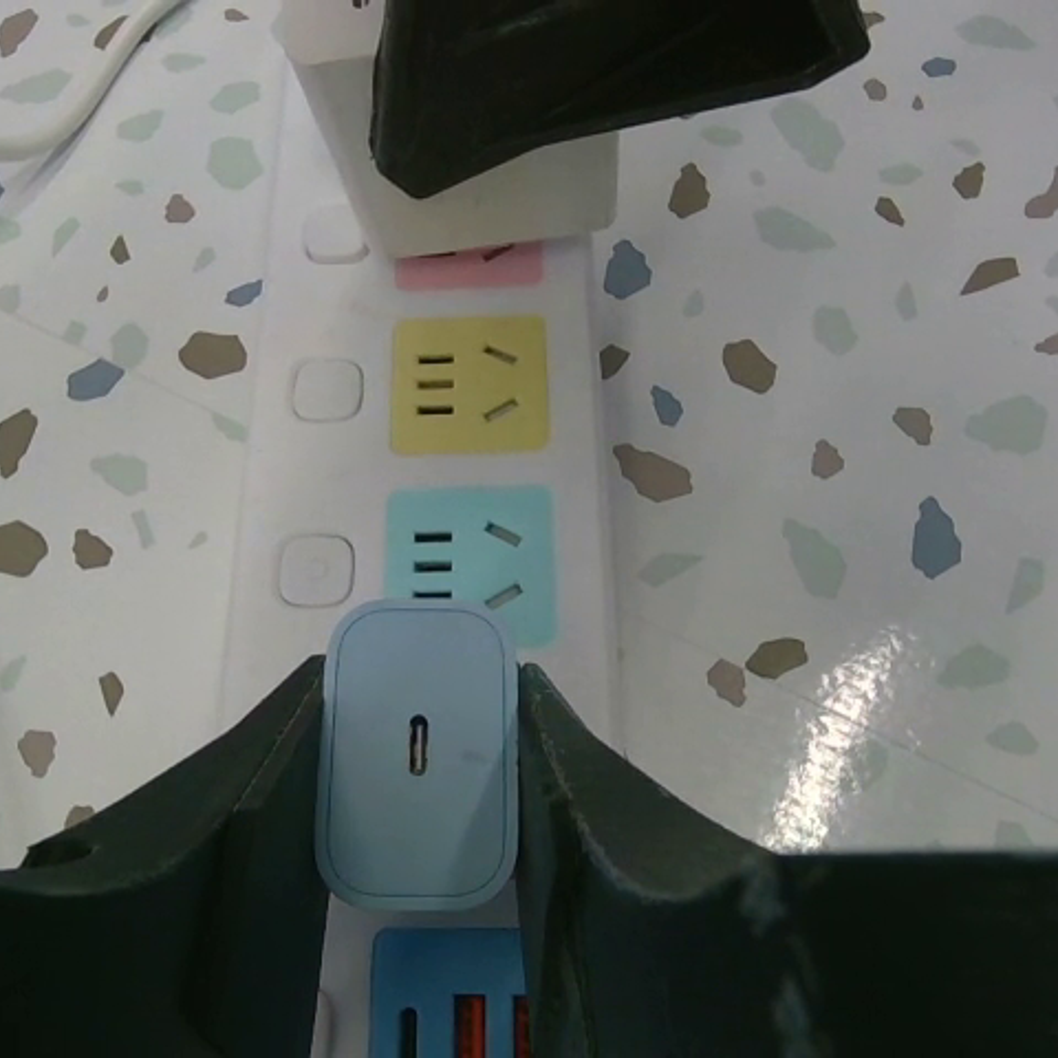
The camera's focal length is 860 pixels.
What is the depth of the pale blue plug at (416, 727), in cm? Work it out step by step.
Actual size ~ 4.1 cm
Opposite edges: (416, 602), (416, 909)
Size in the image = 909 - 602 = 307 px
Distance from the camera = focal length * actual size / size in the image = 860 * 4.1 / 307 = 11.5 cm
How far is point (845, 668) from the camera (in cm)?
19.0
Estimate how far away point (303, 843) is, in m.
0.113
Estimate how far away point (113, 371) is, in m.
0.229
